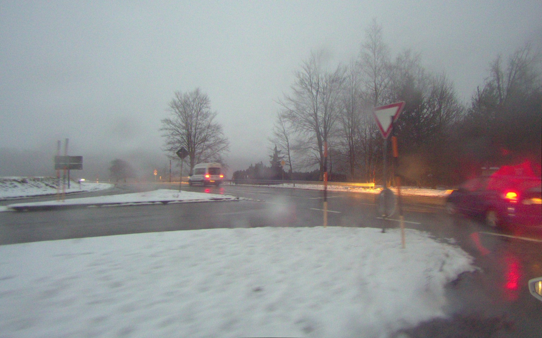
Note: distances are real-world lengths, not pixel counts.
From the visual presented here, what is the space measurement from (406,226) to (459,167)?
28.5 metres

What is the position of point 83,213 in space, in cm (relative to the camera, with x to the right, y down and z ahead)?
(-577, 124, 846)

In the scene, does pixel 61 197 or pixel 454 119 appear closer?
pixel 61 197

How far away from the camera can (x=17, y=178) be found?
22.0m

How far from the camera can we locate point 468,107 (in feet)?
105

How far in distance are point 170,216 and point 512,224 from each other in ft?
30.5

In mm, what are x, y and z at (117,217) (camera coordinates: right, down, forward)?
(-4371, 1265, 7826)

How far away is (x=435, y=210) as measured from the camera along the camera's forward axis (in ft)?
34.7

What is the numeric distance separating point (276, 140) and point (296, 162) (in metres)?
3.95

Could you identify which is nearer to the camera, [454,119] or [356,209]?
[356,209]

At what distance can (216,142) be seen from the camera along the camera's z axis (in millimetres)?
45247

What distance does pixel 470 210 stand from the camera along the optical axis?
28.5 ft

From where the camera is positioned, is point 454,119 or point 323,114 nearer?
point 454,119

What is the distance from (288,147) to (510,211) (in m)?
29.3

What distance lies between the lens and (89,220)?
7.39 meters

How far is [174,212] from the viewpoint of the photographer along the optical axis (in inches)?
349

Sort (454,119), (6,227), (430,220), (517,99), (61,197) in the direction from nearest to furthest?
(6,227) → (430,220) → (61,197) → (454,119) → (517,99)

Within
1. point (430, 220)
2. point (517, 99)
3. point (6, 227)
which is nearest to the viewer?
point (6, 227)

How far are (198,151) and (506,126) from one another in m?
39.9

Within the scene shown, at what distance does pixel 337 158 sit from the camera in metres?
29.5

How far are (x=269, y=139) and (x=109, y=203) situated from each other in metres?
25.7

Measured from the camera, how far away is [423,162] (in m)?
27.8

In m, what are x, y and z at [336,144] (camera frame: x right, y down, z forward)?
(6.83, -2.73, 30.11)
